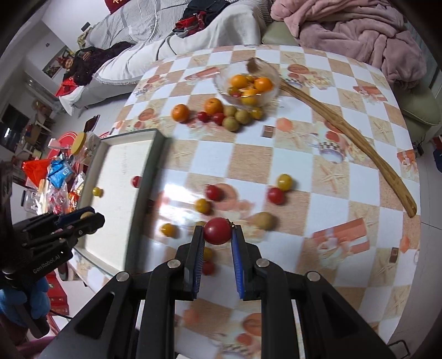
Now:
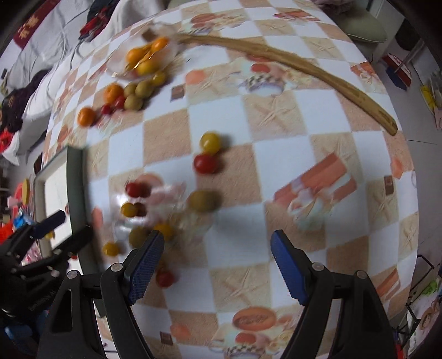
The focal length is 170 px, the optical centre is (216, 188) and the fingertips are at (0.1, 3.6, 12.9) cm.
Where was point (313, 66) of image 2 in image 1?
[369, 146]
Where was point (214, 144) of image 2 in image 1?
[287, 185]
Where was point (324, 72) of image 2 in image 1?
[376, 154]
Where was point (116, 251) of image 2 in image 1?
[171, 234]
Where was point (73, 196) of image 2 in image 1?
[147, 172]
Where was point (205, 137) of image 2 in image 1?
[282, 178]
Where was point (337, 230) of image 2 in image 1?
[345, 275]
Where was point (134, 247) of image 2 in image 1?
[191, 238]
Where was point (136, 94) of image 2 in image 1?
[235, 118]
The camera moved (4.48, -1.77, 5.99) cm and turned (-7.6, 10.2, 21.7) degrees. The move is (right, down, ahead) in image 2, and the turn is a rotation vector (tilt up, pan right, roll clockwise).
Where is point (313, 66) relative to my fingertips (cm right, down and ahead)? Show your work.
In image 1: (369, 146)
Lens distortion: too large to triangulate
Depth by eye ≈ 15.6 cm
Right of the camera ≈ 12.9 cm
Down from the camera ≈ -16.5 cm
From the fingertips = (right, down, depth) - fingertips = (12.9, -16.5, 15.6) - (0.1, 3.6, 12.9) = (12.8, -20.1, 2.7) cm
Between the fingers? no
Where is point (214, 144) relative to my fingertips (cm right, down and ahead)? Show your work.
In image 1: (287, 185)
Lens distortion: too large to triangulate
Depth by eye ≈ 16.3 cm
Right of the camera ≈ -0.3 cm
Down from the camera ≈ -4.4 cm
From the fingertips = (right, down, depth) - fingertips = (-0.3, -4.4, 16.3) - (0.1, 3.6, 12.9) = (-0.4, -8.0, 3.4) cm
Between the fingers? no
